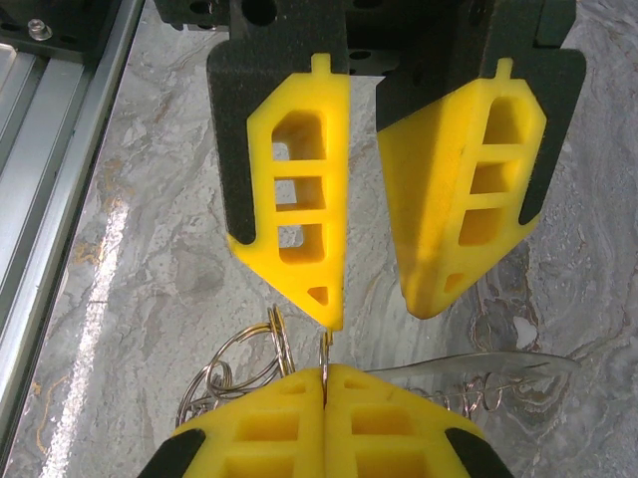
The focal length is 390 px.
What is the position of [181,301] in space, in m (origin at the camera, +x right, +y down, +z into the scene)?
(-0.080, 0.036, 0.224)

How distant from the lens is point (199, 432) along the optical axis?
0.209ft

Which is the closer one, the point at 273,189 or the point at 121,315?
the point at 273,189

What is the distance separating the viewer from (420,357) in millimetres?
243

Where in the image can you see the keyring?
(239,349)

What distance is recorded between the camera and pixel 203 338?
0.721ft

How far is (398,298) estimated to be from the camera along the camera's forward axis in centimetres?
25.4

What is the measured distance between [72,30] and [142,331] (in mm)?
211

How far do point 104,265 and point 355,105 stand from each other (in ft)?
0.69

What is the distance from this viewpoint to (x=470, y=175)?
0.09 metres

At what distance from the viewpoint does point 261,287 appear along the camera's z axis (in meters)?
0.24

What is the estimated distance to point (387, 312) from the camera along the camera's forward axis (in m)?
0.25

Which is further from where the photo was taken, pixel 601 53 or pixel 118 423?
pixel 601 53

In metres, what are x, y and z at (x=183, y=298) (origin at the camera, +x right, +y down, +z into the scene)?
(-0.079, 0.034, 0.225)

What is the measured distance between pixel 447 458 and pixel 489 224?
59mm

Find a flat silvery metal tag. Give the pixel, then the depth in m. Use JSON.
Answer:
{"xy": [498, 363], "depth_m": 0.253}

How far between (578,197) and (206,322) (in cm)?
30.8

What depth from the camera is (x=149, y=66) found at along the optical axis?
0.28 meters

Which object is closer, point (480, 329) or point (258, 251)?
point (258, 251)
